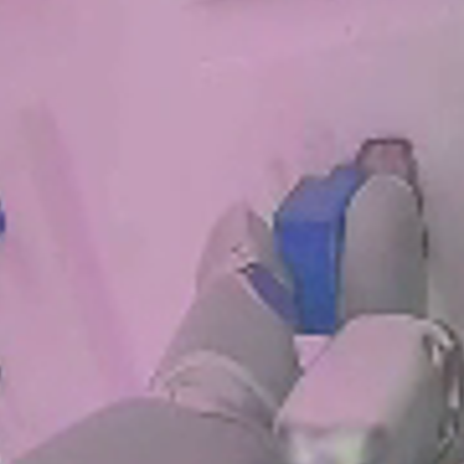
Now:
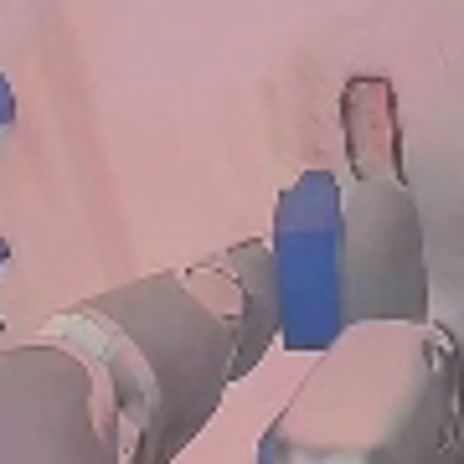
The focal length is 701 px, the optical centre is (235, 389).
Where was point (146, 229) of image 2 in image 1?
[146, 334]
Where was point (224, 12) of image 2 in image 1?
[226, 95]
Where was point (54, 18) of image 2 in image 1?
[42, 122]
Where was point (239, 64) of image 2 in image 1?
[244, 146]
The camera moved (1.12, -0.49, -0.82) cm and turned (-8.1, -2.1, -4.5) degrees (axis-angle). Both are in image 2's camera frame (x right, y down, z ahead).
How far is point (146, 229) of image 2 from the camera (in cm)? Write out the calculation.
Match in image 1: (146, 334)
Lens distortion: too large to triangulate
Estimated depth ≈ 23.1 cm
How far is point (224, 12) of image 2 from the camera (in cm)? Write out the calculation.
Match in image 1: (226, 95)
Lens distortion: too large to triangulate
Estimated depth ≈ 15.8 cm
